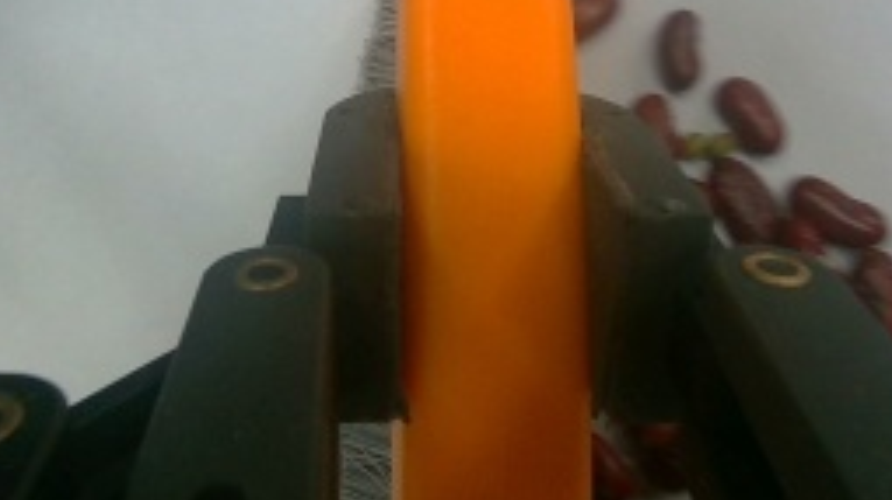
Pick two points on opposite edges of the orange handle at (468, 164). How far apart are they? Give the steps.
Physical size ≈ 1.8 cm
Edges: (404, 164), (578, 164)
Apparent size = 578 - 404 = 174 px
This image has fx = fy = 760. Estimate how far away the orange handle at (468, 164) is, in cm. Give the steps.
Depth = focal length · physical size / apparent size = 760 · 1.8 / 174 = 7.9 cm
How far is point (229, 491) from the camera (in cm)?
4.8
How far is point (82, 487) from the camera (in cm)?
6.3
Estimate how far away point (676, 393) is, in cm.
7.6
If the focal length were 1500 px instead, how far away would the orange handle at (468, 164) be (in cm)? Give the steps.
Depth = focal length · physical size / apparent size = 1500 · 1.8 / 174 = 15.5 cm
